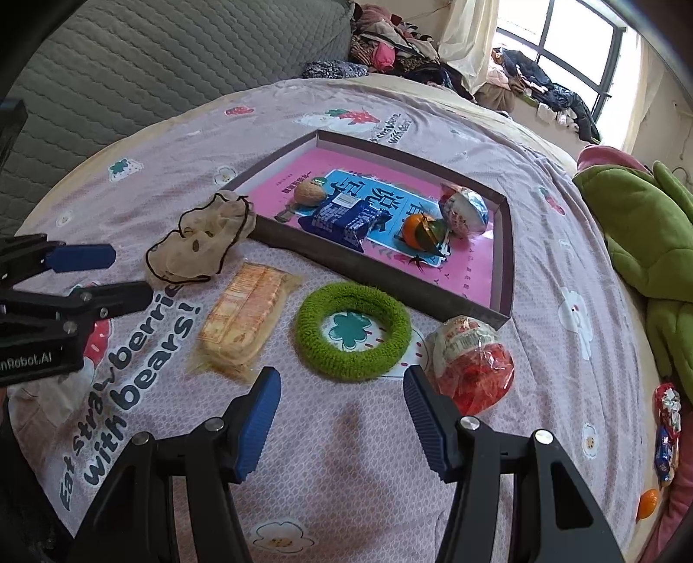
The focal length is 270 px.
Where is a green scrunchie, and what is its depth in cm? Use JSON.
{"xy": [335, 298], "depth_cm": 18.8}
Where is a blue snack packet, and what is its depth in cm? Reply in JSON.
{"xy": [342, 219], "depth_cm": 22.7}
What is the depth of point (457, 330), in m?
0.16
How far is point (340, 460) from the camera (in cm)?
13.5
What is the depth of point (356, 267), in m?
0.21
